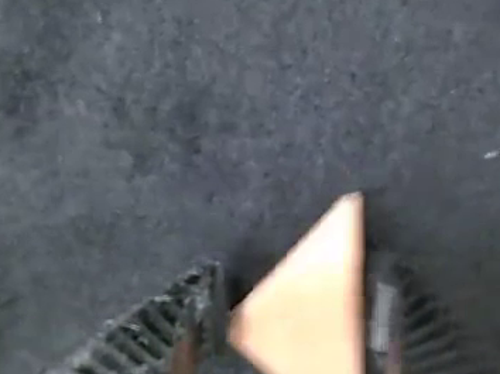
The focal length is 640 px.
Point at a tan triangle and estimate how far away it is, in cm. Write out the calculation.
Position in the image: (298, 322)
Endpoints: (232, 321), (362, 321)
Size in pixels = 362 - 232 = 130 px
Real size ≈ 2.5 cm
Distance = focal length * real size / size in pixels = 640 * 2.5 / 130 = 12.3 cm
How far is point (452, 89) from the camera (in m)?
0.113
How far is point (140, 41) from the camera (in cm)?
11.4
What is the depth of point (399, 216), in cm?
11.9
